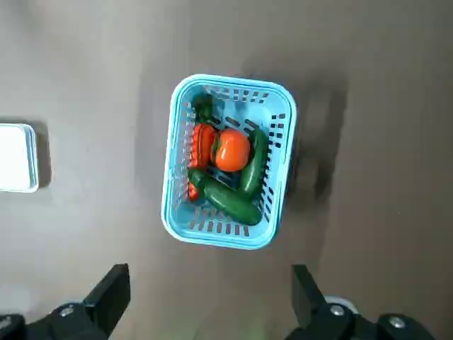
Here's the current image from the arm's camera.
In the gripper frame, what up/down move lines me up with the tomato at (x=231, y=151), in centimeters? It's 4.9 cm up.
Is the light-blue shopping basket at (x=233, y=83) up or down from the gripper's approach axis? You'd move up.
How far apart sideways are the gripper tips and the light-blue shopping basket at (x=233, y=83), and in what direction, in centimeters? Estimate: 1.8 cm to the right.
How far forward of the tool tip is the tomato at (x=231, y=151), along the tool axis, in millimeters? Estimated 365 mm.
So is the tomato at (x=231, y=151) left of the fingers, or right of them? Confirmed: right.
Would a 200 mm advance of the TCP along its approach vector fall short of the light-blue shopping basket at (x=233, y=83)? Yep.
